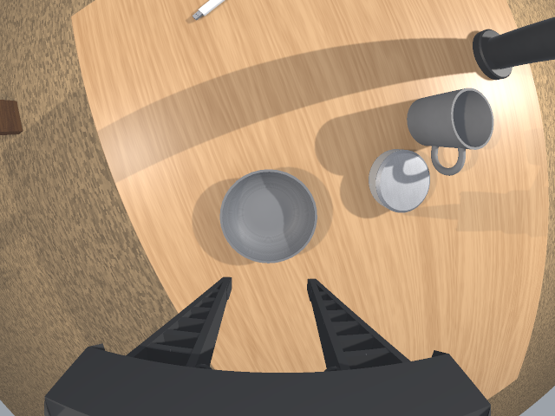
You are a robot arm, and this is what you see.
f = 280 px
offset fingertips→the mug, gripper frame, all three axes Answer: Right 19.8 centimeters, up 11.4 centimeters and forward 14.0 centimeters.
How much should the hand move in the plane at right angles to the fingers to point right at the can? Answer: Right 16.6 centimeters and up 4.6 centimeters.
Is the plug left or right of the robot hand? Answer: Left.
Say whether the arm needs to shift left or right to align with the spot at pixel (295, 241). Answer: Right.
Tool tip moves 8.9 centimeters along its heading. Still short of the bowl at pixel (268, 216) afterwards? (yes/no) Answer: Yes.
